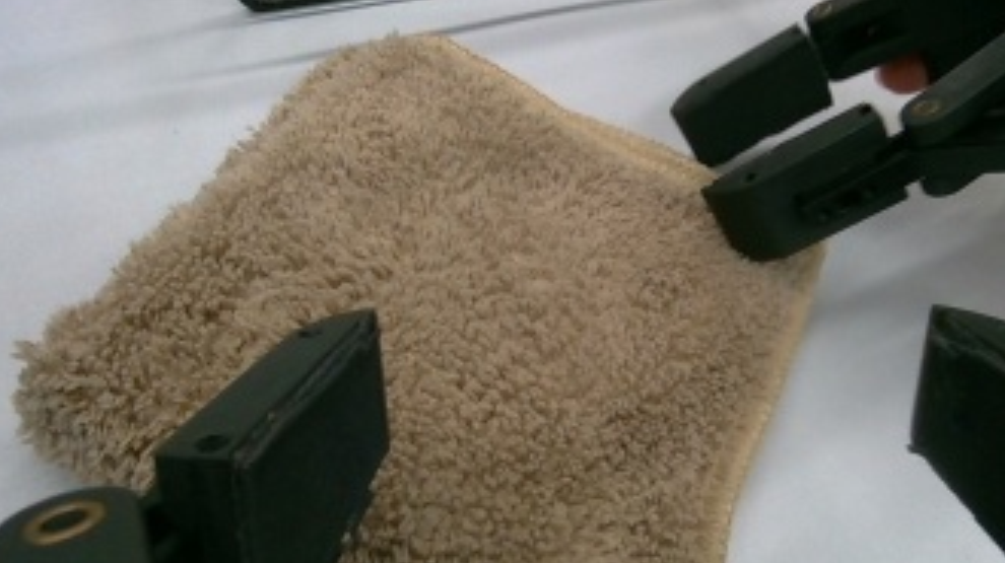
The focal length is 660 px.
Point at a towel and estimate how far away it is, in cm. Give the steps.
Pixel: (455, 351)
Edge pixels: (168, 214), (742, 483)
Apparent size = √((742 - 168)² + (483 - 214)²) = 634 px
Actual size ≈ 12.6 cm
Distance from the camera = focal length · actual size / apparent size = 660 · 12.6 / 634 = 13.1 cm
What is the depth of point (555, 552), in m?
0.102
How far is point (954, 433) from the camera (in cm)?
8.6
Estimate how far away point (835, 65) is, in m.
0.184
